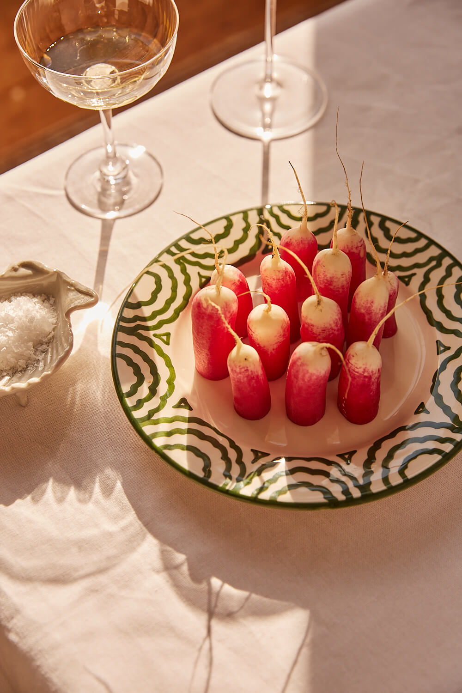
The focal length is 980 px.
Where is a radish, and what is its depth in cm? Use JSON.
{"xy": [351, 240], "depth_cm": 55.1}
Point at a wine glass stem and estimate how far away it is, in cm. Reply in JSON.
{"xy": [111, 157], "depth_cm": 66.3}
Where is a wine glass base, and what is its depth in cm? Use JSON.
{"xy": [269, 98], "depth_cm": 72.2}
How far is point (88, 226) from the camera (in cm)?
65.1
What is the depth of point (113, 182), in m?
0.67
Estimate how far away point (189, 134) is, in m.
0.70
